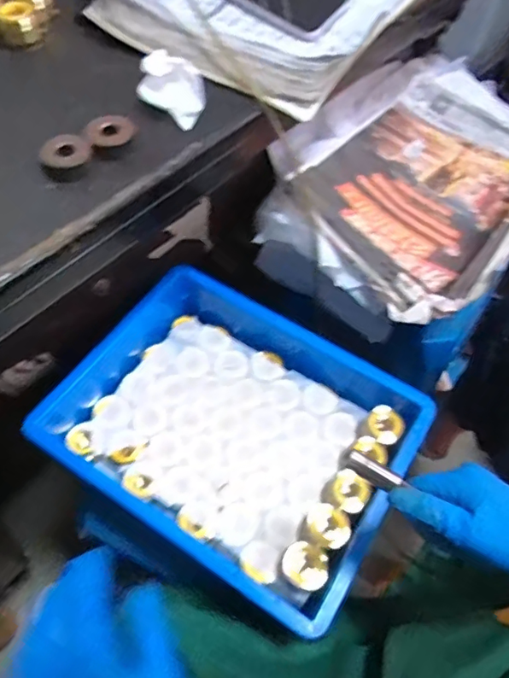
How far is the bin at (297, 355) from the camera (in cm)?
56.7
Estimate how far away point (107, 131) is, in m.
0.43
